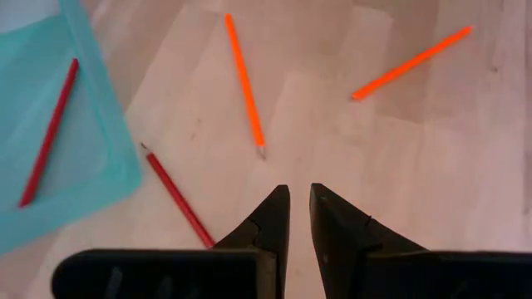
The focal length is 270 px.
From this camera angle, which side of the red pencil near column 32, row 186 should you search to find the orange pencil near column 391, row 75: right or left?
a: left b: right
b
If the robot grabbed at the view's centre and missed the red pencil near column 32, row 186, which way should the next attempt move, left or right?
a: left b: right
a
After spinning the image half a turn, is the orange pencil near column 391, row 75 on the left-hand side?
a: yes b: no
a
